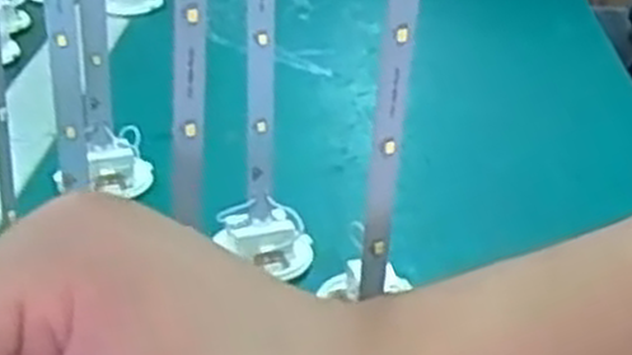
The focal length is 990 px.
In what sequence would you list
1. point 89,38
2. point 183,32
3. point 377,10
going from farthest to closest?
point 377,10, point 89,38, point 183,32

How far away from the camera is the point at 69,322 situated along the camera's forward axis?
0.187 meters

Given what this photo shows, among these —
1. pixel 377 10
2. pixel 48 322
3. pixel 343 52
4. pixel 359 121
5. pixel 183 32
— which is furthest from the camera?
pixel 377 10

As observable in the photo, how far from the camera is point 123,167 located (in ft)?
1.377

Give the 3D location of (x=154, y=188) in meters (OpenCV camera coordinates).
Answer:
(-0.069, 0.005, 0.426)

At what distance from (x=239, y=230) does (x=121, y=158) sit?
0.079 metres

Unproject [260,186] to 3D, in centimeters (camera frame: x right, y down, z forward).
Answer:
(-2.1, 0.3, 36.7)

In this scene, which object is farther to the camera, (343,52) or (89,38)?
(343,52)

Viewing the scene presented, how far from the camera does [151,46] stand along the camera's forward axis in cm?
60.0

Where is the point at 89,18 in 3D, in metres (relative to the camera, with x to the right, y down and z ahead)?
(-0.088, -0.062, 0.390)

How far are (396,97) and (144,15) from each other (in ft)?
1.256

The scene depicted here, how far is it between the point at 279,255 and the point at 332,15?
30.5cm

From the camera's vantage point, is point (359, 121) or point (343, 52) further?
point (343, 52)

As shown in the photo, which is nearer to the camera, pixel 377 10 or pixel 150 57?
pixel 150 57

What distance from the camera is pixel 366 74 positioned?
54.6 centimetres

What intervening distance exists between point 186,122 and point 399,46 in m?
0.062

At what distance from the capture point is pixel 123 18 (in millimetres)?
614

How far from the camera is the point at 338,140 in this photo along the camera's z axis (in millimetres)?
478

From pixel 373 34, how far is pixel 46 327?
0.452 meters

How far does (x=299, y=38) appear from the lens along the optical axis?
59.7cm

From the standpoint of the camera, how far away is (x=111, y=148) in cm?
41.8

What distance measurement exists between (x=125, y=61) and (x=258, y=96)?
0.243 m

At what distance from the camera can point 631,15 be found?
999mm
